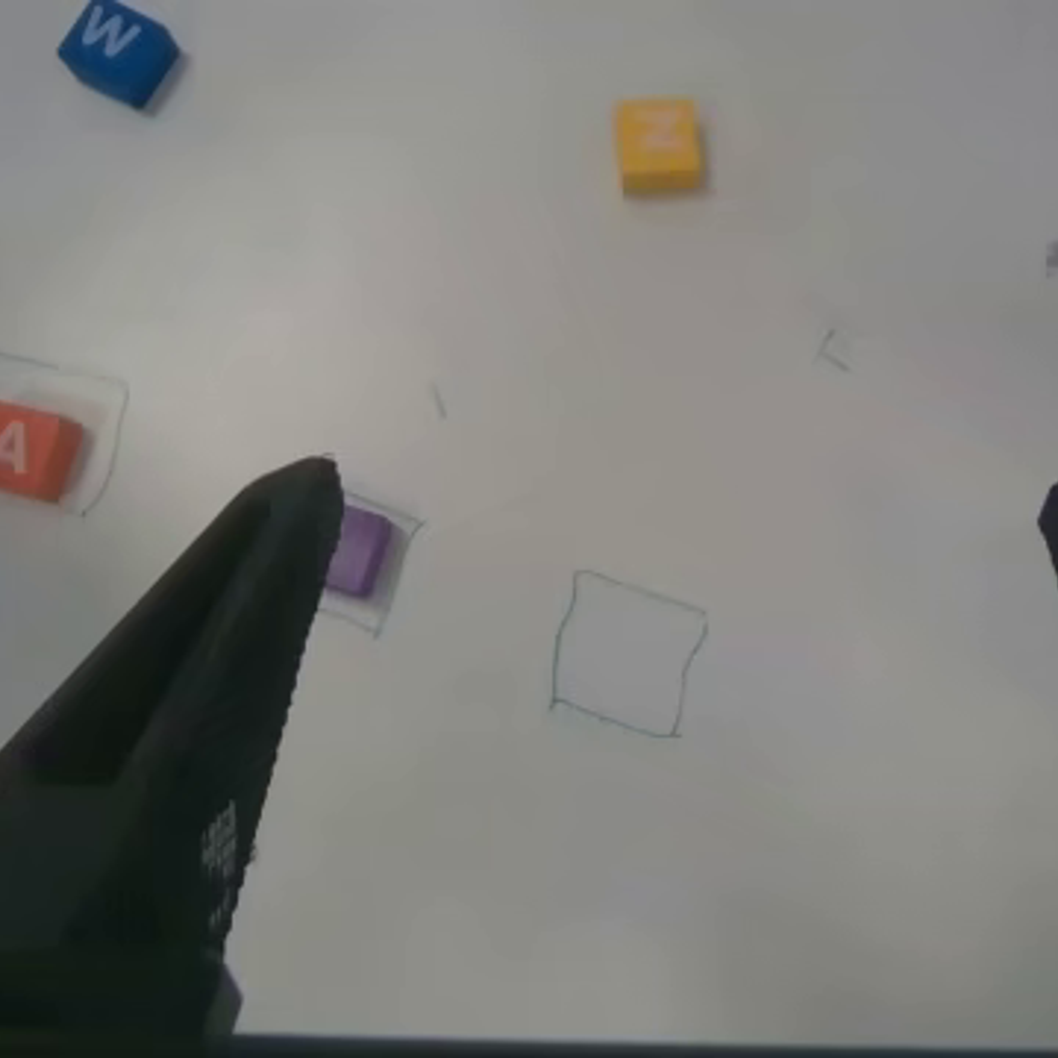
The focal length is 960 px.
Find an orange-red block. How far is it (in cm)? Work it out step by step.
Pixel: (19, 454)
Endpoints: (9, 489), (31, 410)
Span in the image = √((31 − 9)² + (489 − 410)²) = 82 px
Actual span ≈ 2.8 cm
Distance from the camera = focal length × actual span ÷ span in the image = 960 × 2.8 ÷ 82 = 32.8 cm
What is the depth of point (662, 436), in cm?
35.2
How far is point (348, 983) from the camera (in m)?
0.321
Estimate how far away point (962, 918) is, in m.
0.333
